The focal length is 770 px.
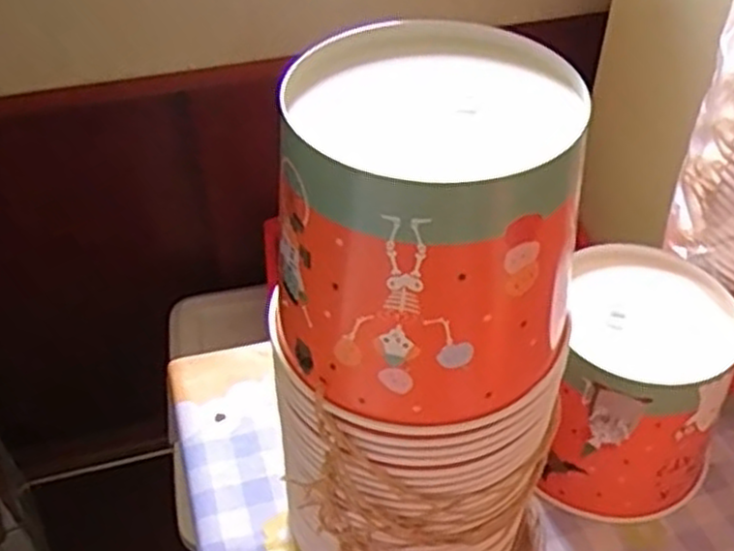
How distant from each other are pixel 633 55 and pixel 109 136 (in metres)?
0.744

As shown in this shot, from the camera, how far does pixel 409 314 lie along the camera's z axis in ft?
1.078

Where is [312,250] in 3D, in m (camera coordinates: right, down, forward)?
(-0.024, -0.011, 0.336)

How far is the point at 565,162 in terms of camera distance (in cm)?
30.7

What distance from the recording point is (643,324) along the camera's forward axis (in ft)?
1.743

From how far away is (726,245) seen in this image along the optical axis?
0.522m

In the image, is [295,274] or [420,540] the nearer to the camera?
[295,274]

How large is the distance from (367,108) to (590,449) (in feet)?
0.955

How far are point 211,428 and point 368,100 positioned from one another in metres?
0.337

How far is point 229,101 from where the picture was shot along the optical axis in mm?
1083

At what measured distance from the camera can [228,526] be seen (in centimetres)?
54.3

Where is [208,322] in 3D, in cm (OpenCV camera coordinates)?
(-24.8, 7.5, 120.2)

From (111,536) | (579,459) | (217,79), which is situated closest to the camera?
(579,459)

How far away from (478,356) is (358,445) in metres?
0.084

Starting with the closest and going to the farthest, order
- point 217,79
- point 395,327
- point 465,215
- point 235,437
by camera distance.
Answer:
point 465,215, point 395,327, point 235,437, point 217,79

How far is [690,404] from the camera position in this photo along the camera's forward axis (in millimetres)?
487

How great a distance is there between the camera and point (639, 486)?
0.534 metres

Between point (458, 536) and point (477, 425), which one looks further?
point (458, 536)

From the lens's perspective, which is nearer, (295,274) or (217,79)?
(295,274)

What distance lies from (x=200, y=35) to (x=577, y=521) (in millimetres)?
990

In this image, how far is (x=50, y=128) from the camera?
98.5 cm

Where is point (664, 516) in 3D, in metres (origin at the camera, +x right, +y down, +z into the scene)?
(0.218, 0.176, 0.557)

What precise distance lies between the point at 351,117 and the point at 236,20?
96.8 cm
